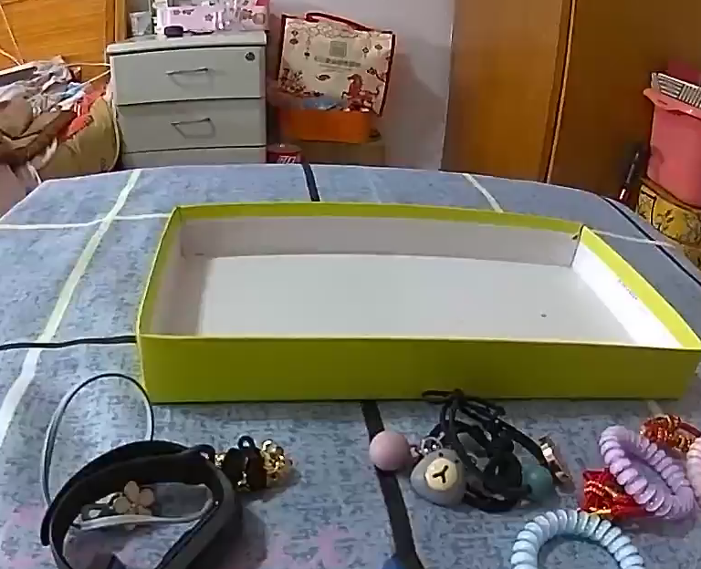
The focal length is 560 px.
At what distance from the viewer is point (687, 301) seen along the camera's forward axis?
377mm

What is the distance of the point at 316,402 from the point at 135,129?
133.9 centimetres

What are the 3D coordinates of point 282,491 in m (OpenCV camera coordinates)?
(-0.023, 0.073, 0.188)

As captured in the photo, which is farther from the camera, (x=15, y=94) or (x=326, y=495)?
(x=15, y=94)

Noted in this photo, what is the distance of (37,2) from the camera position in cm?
146.5

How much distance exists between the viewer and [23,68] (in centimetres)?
139.6

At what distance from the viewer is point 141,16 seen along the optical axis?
62.42 inches

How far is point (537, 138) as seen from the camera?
121.4cm

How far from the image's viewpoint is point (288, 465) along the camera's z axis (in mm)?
193

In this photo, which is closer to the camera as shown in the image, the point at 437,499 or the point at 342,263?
the point at 437,499

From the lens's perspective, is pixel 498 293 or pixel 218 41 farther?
pixel 218 41

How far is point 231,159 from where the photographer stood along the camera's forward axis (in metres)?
1.46

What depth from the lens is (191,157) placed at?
1.44 meters

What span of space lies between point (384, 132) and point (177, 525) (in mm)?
1888

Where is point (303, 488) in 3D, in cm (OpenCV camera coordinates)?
(-1.6, 7.3, 19.1)

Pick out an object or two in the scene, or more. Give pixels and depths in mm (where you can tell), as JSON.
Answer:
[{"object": "shallow yellow-green box", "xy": [420, 368], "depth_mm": 228}, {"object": "purple coil tie", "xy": [648, 473]}, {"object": "flower", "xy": [131, 499], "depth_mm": 166}, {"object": "bear charm", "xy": [439, 479], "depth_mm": 185}]

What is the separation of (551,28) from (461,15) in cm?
66.5

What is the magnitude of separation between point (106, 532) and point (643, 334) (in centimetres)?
30.5
